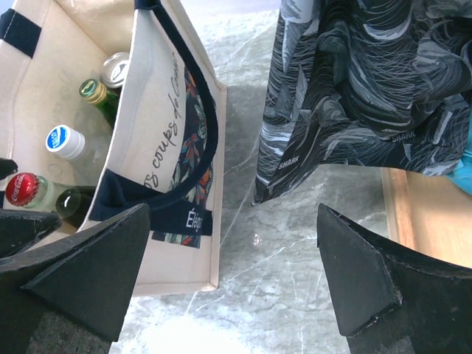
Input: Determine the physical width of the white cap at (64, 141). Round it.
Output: Maybe 4 cm.
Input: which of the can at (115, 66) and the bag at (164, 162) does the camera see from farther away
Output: The more distant is the can.
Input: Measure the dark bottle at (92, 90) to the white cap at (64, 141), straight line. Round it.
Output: Somewhere around 8 cm.
